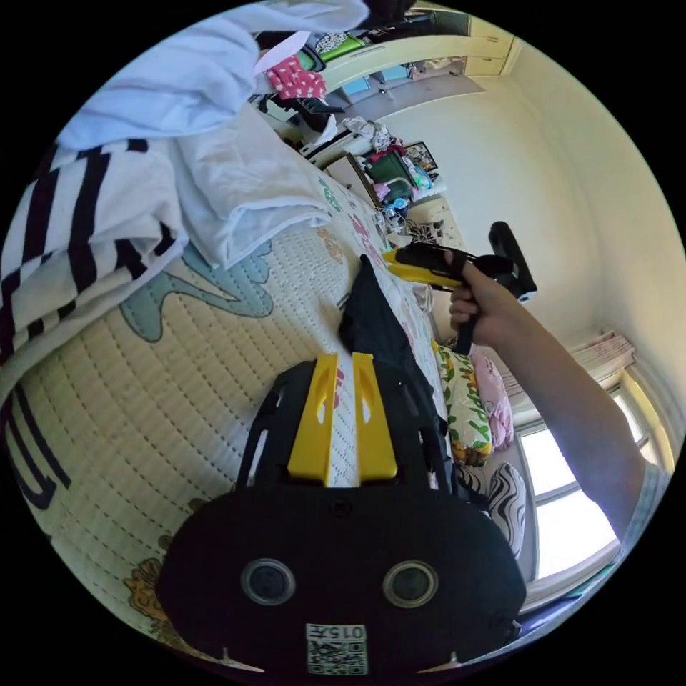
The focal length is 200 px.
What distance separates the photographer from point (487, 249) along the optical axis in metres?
1.927

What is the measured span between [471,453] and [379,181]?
2684 millimetres

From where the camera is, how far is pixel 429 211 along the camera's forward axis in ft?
6.090

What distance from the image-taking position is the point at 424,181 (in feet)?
5.044

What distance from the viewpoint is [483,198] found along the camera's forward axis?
164.4cm

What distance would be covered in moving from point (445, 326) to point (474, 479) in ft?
5.747

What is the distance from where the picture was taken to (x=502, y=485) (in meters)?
0.955

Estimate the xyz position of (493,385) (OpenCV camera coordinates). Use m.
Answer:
(1.363, 0.331, 1.550)

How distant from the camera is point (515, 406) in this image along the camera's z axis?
177.9 cm

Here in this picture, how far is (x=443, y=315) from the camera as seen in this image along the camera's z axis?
2.288 m

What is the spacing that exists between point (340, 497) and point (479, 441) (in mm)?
1655

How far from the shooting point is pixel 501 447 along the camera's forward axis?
1.485m

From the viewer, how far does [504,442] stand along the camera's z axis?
1.475 metres

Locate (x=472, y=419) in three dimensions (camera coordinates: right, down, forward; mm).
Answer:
(988, 547, 1332)

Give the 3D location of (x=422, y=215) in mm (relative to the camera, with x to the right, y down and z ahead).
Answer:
(865, -1517, 1880)
